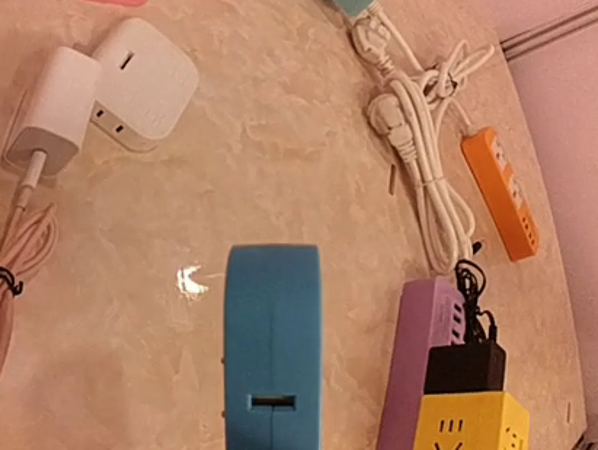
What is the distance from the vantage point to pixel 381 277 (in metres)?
0.38

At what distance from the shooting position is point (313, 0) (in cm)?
41.8

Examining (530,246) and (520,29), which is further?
(520,29)

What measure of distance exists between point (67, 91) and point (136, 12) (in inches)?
4.50

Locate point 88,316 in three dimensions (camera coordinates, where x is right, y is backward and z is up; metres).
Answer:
(-0.094, -0.214, -0.041)

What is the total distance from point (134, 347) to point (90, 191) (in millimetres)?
77

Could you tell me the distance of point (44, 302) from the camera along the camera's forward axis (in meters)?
0.20

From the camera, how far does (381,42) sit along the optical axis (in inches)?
16.95

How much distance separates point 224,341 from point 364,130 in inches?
13.89

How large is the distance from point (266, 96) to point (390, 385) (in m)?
0.22

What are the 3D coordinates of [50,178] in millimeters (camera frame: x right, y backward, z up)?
(-114, -217, 21)

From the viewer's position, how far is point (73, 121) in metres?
0.19

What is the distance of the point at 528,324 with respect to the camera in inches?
23.04

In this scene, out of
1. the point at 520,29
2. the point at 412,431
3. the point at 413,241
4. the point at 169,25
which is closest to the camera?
the point at 169,25

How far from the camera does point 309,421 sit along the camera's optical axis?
8.2 cm

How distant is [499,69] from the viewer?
77.2 centimetres

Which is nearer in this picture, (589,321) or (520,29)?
(589,321)

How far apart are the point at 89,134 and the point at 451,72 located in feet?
1.36

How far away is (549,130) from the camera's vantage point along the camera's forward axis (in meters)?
0.86

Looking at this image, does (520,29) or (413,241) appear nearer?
(413,241)

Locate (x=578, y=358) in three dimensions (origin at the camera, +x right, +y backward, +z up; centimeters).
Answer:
(44.9, -72.4, -21.2)

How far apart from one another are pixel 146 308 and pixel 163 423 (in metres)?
0.06

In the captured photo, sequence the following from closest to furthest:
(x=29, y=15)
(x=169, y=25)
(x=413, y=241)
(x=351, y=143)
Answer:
(x=29, y=15)
(x=169, y=25)
(x=351, y=143)
(x=413, y=241)
